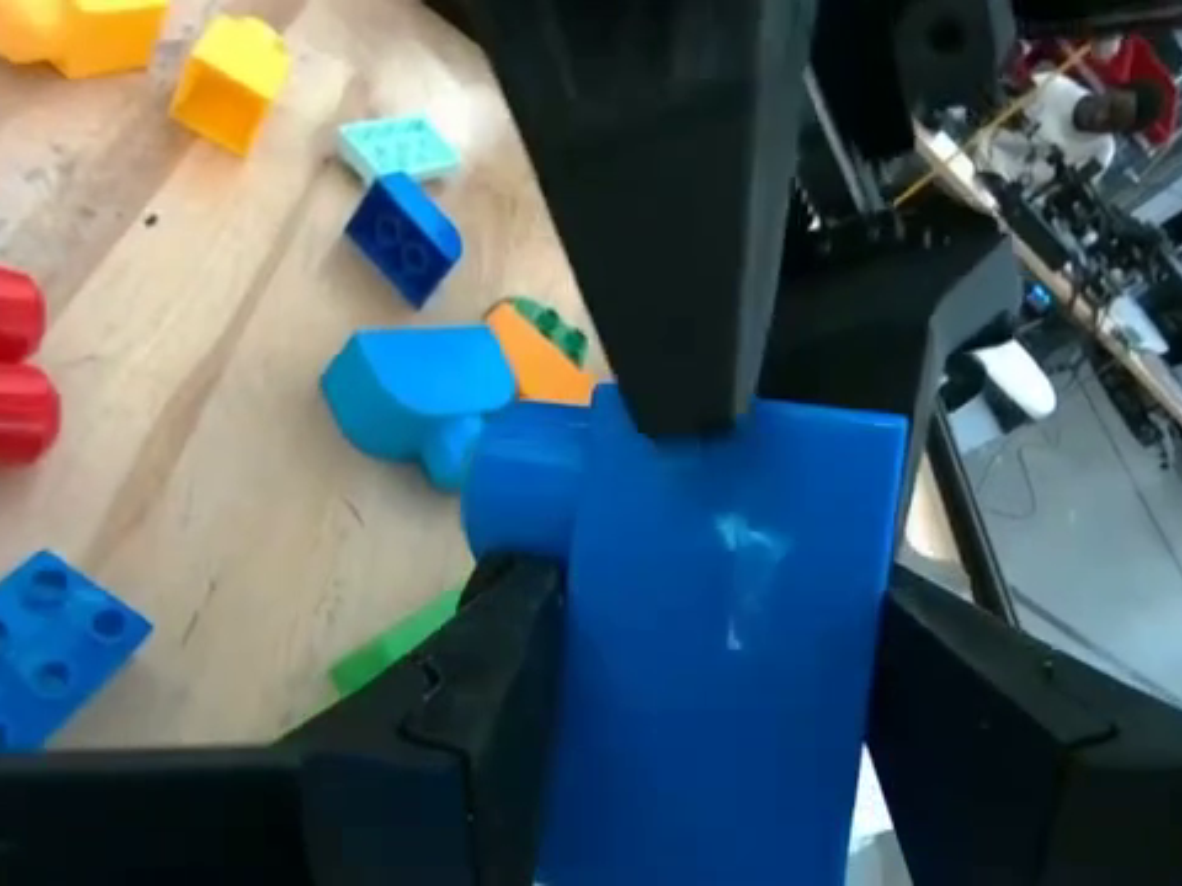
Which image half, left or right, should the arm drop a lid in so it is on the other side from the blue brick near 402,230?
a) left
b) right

b)

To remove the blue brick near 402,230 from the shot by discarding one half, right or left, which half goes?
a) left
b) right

a)

